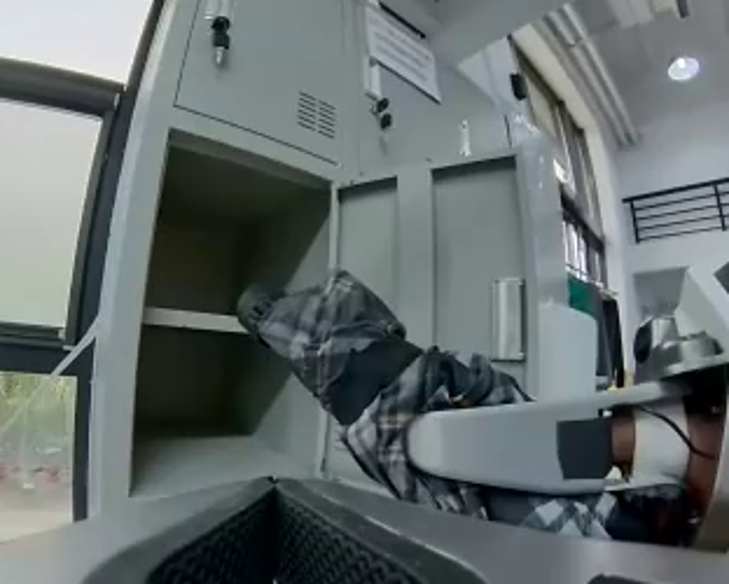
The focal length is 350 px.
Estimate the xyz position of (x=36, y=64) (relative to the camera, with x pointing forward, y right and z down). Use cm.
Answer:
(72.0, -99.8, -78.9)

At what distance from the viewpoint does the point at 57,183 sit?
0.823m

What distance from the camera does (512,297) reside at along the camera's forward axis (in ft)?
1.333

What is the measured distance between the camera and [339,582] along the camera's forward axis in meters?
0.071

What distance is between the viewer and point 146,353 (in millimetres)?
669

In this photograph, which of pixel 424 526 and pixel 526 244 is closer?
pixel 424 526

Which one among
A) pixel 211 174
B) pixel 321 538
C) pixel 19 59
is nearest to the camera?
pixel 321 538

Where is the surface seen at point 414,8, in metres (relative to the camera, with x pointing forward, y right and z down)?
(1.561, 0.320, -1.406)

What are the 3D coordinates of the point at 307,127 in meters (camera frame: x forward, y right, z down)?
(0.505, -0.077, -0.249)

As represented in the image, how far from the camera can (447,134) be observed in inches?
30.74

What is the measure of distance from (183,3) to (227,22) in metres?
0.081

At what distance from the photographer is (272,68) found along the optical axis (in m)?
0.475

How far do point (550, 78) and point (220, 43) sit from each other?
568.3 cm

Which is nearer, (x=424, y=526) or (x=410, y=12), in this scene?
(x=424, y=526)

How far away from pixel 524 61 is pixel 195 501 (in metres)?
5.319

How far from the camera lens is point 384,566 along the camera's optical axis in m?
0.064

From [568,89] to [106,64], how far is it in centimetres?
586.8

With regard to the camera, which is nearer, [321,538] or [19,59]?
[321,538]

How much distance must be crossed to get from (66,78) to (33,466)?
1.398 meters

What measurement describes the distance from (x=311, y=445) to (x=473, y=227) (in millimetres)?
378

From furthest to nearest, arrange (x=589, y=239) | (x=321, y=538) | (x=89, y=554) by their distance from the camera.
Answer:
(x=589, y=239)
(x=321, y=538)
(x=89, y=554)

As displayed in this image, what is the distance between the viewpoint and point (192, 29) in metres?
0.390

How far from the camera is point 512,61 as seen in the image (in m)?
2.759
